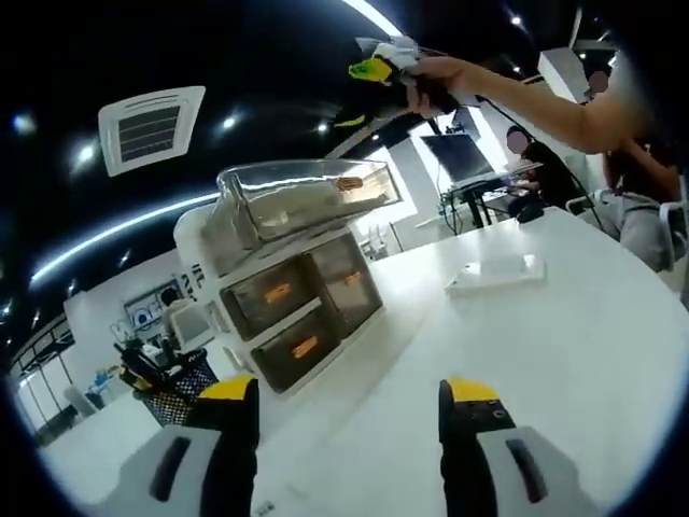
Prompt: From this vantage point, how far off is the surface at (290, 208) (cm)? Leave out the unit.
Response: 15.6

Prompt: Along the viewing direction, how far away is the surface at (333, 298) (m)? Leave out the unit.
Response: 0.304

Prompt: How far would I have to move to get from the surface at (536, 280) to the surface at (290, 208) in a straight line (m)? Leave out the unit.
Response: 0.278

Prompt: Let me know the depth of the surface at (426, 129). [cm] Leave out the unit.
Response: 385.6

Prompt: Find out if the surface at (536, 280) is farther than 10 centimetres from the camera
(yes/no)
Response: yes

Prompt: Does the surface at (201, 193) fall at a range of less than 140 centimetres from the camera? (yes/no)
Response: no

